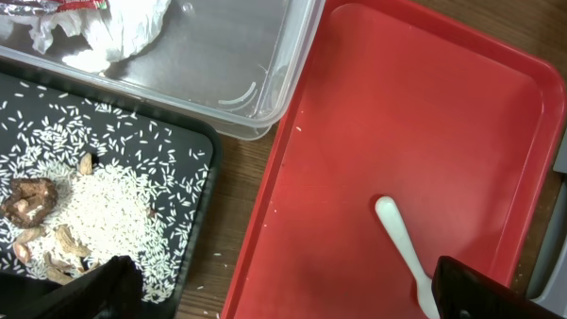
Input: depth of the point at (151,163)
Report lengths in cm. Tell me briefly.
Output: The point at (151,163) sits 27.8 centimeters from the camera.
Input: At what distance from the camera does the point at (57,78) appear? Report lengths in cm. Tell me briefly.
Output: The depth of the point at (57,78) is 24.9 centimeters.
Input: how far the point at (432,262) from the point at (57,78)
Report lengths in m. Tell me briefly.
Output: The point at (432,262) and the point at (57,78) are 0.398 meters apart.
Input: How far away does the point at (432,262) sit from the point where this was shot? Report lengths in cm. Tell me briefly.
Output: In camera coordinates, the point at (432,262) has a depth of 33.0 centimeters.
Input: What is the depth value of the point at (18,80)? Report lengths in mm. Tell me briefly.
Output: The point at (18,80) is at a depth of 257 millimeters.
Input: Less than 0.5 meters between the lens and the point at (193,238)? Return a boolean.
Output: True
